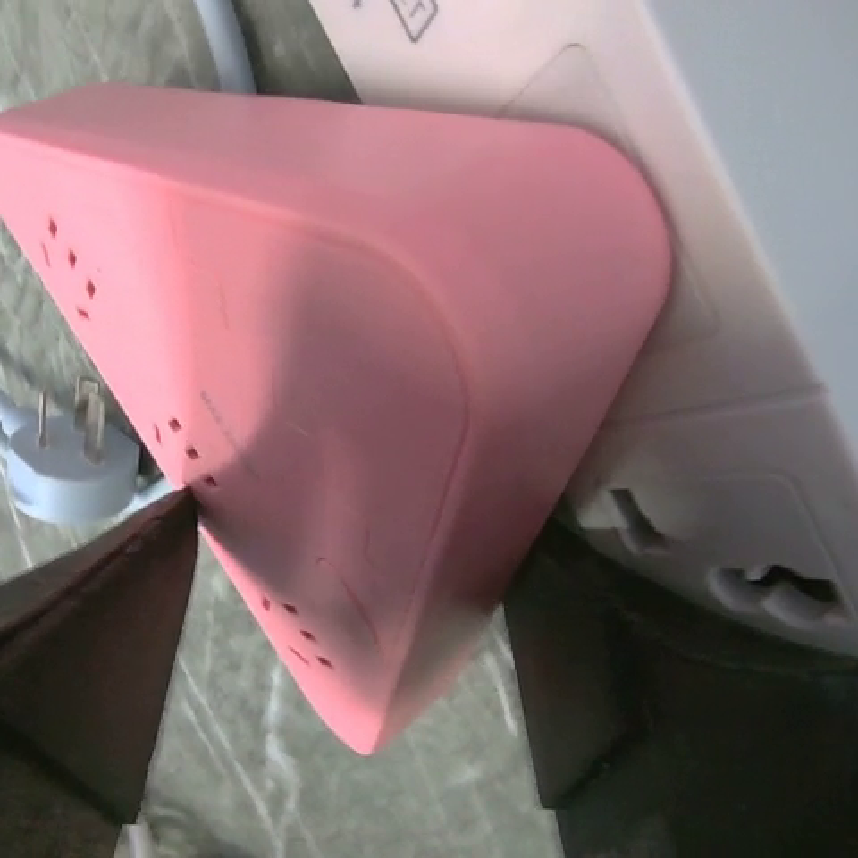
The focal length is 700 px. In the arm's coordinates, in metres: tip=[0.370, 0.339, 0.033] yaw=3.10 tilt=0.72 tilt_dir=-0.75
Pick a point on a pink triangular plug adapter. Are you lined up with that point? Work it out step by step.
Pink triangular plug adapter: pixel (324, 395)
Where the gripper would land if lowered vertically: (346, 512)
Gap right in the picture ≈ 0.027 m (measured parallel to the ground, though from here the point appears left of the landing spot)
Gap up in the picture ≈ 0.046 m
Picture right, in the arm's axes = (cos(yaw), sin(yaw)) = (cos(3.10), sin(3.10)) = (-0.999, 0.042)
Picture up, in the arm's axes = (-sin(yaw), cos(yaw)) = (-0.042, -0.999)
Move = gap right × picture right + gap up × picture up = 0.027 × (-0.999, 0.042) + 0.046 × (-0.042, -0.999) = (-0.029, -0.045) m
Goal = tip + move = (0.370, 0.339) + (-0.029, -0.045) = (0.341, 0.294) m
Distance to move = √((-0.029)² + (-0.045)²) = 0.054 m
Lined up (within 0.02 m)? 0.054 ≥ 0.02, so no
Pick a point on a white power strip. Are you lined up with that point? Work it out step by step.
White power strip: pixel (715, 322)
Where the gripper would land if lowered vertically: (346, 512)
Gap right in the picture ≈ 0.066 m
Gap up in the picture ≈ 0.057 m
Picture right, in the arm's axes = (cos(yaw), sin(yaw)) = (cos(3.10), sin(3.10)) = (-0.999, 0.042)
Picture up, in the arm's axes = (-sin(yaw), cos(yaw)) = (-0.042, -0.999)
Move = gap right × picture right + gap up × picture up = 0.066 × (-0.999, 0.042) + 0.057 × (-0.042, -0.999) = (-0.068, -0.054) m
Goal = tip + move = (0.370, 0.339) + (-0.068, -0.054) = (0.302, 0.285) m
Distance to move = √((-0.068)² + (-0.054)²) = 0.087 m
Lined up (within 0.02 m)? 0.087 ≥ 0.02, so no
